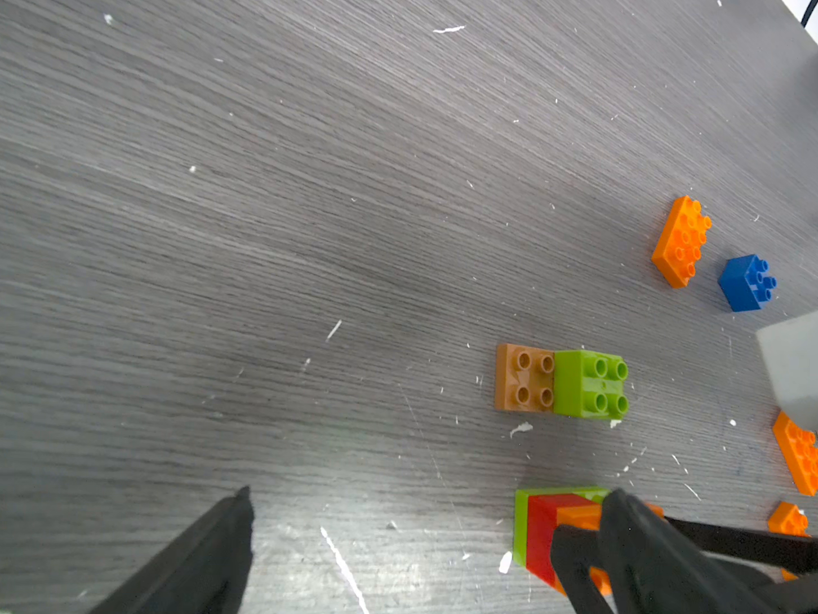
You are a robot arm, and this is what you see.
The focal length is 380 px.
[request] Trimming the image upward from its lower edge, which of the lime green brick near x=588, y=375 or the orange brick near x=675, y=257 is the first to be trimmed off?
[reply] the lime green brick
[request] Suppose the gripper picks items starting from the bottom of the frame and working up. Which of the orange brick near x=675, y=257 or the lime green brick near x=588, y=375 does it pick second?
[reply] the orange brick
